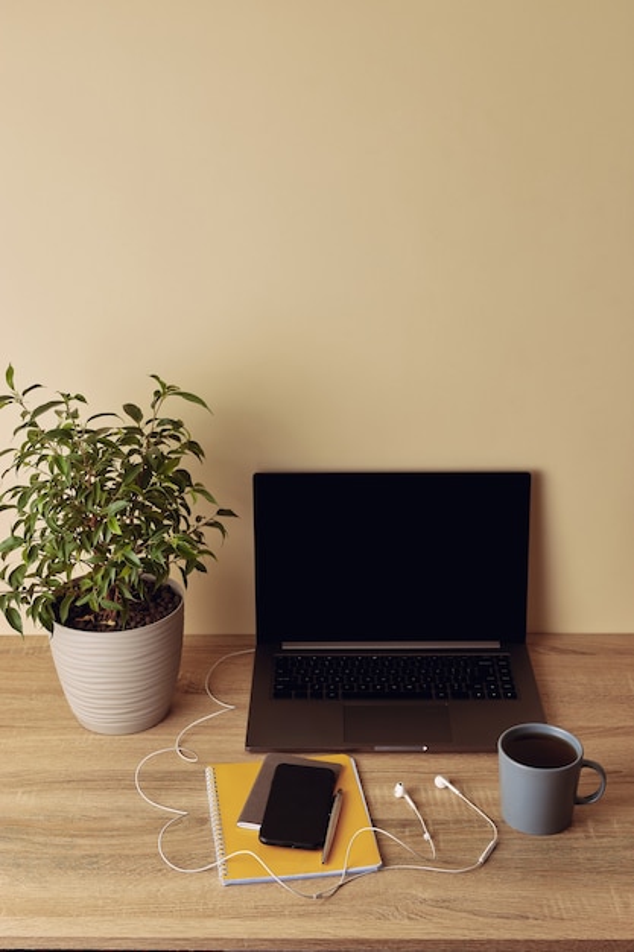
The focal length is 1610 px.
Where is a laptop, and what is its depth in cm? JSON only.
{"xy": [389, 612], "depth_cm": 200.4}
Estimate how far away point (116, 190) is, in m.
1.914
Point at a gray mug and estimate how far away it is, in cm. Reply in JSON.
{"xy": [542, 777], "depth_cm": 165.8}
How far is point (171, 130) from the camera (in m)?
1.891
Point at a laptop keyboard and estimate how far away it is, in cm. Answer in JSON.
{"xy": [394, 677], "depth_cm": 193.4}
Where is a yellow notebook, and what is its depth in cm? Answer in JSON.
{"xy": [282, 858], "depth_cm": 165.5}
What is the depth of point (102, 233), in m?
1.930
